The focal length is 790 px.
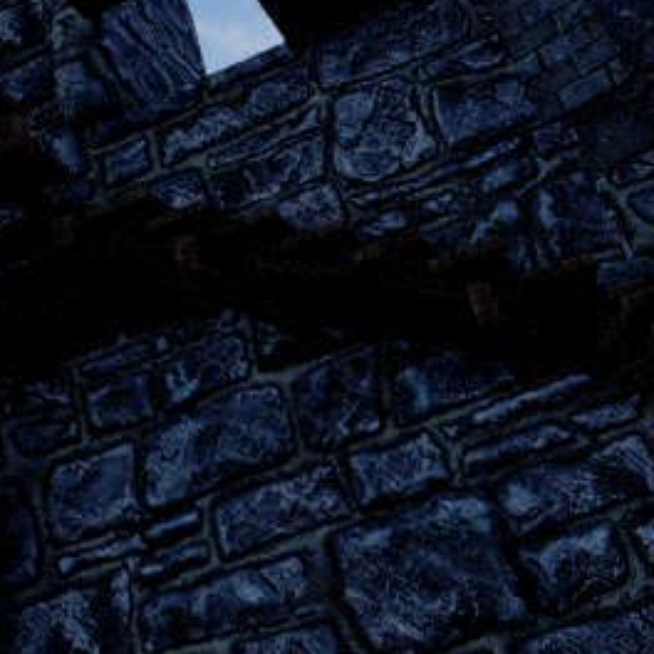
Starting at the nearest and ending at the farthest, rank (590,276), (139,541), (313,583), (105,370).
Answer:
(590,276)
(313,583)
(139,541)
(105,370)

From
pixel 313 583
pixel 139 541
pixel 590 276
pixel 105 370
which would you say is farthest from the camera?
pixel 105 370

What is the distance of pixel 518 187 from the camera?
529cm

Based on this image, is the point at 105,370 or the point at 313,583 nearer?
the point at 313,583

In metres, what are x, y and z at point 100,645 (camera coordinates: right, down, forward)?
(-1.44, 2.01, 5.59)

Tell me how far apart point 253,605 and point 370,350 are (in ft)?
5.72

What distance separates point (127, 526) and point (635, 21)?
498 centimetres

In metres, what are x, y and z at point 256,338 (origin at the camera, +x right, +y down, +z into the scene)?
(-0.48, 0.04, 5.70)

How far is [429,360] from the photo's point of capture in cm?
525

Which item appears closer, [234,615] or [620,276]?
[620,276]

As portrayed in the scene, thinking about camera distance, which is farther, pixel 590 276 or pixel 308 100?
pixel 308 100

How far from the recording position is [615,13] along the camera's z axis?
532 centimetres

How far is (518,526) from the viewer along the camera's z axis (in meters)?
4.87

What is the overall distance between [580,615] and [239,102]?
4.31m

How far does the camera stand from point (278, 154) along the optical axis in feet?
19.6

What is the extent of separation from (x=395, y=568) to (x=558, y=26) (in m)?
3.81

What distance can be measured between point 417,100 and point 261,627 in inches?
146

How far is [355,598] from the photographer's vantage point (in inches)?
201

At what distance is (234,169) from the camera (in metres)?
6.07

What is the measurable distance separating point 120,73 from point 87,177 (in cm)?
93

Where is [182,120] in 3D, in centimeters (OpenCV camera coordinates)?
(-116, -170, 634)

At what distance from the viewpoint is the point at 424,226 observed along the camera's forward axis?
17.9 feet

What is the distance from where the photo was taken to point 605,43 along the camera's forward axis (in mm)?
5128
